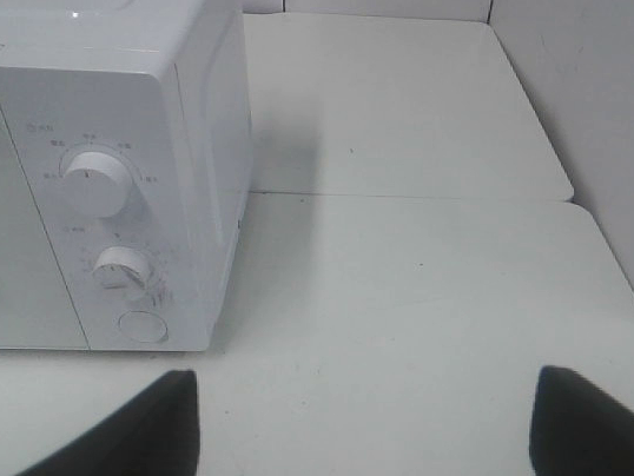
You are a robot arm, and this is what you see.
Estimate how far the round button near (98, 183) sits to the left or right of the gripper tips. 15.2 cm left
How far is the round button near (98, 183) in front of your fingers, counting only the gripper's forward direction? 24.2 cm
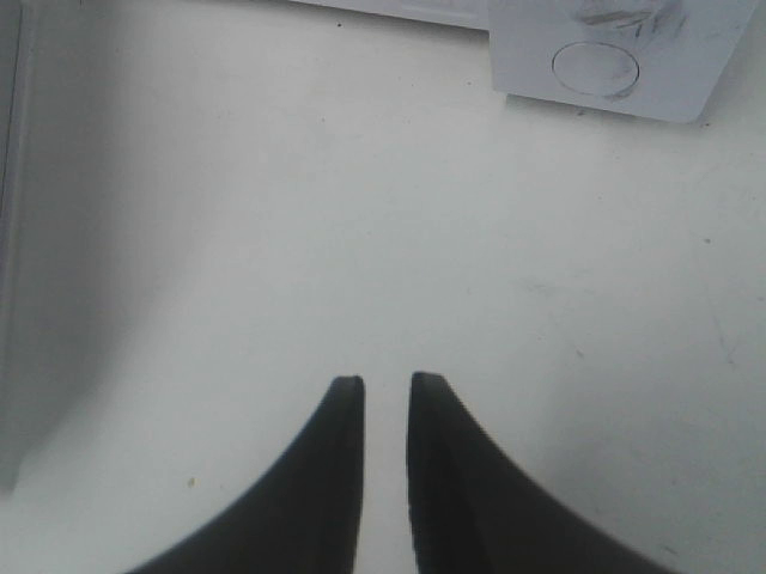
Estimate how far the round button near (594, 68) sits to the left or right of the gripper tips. 9.5 cm right
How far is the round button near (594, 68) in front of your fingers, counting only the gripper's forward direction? 17.0 cm
